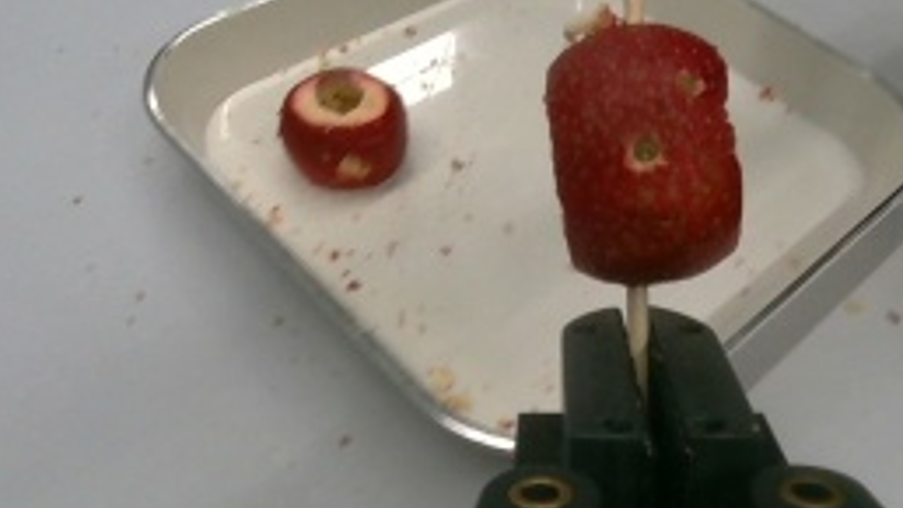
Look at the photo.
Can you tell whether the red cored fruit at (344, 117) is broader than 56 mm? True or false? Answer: False
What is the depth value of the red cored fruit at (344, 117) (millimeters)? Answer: 170 mm
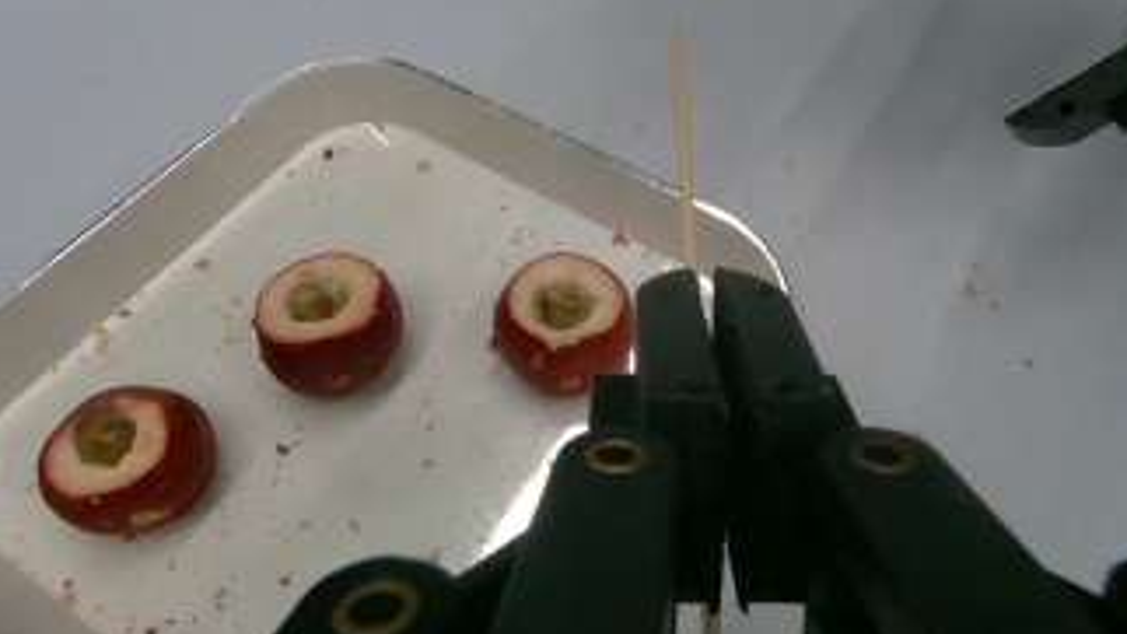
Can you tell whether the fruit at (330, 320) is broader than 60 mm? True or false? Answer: False
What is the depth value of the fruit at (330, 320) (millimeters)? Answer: 157 mm
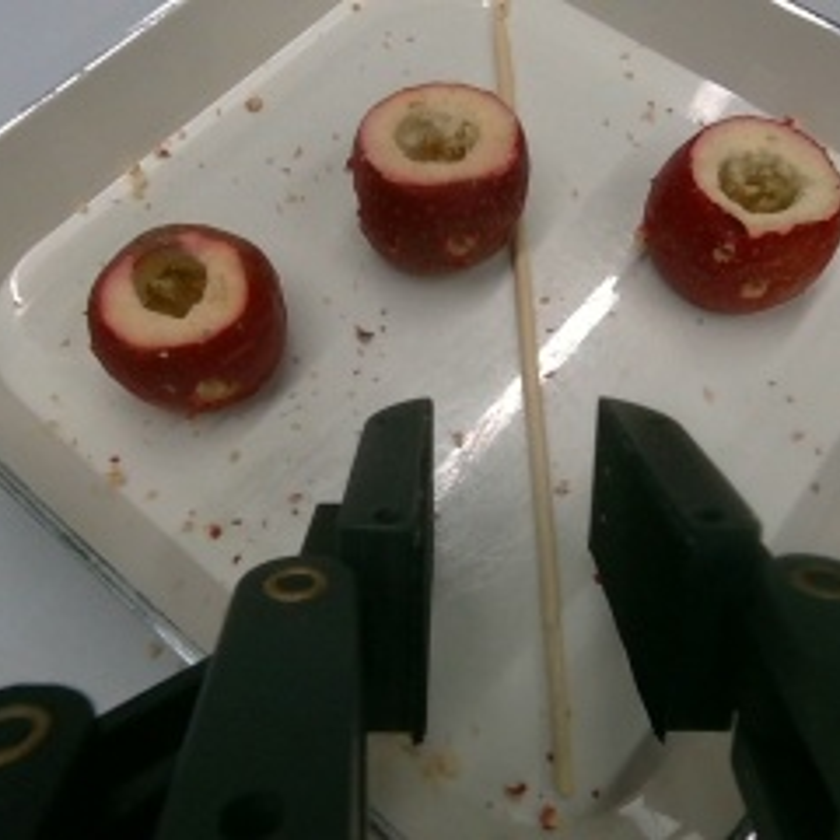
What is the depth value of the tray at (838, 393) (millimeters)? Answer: 125 mm
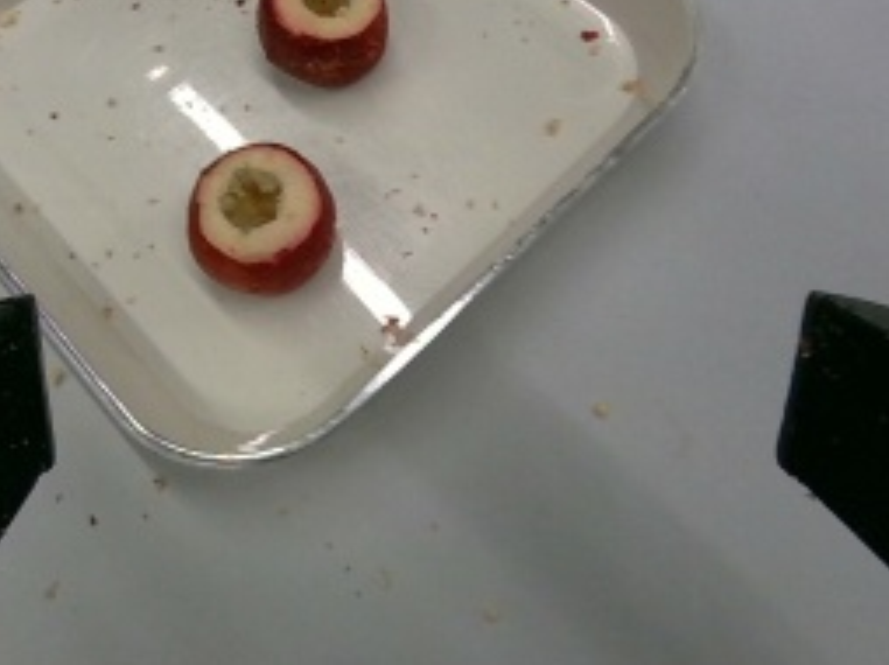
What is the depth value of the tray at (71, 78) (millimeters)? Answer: 189 mm
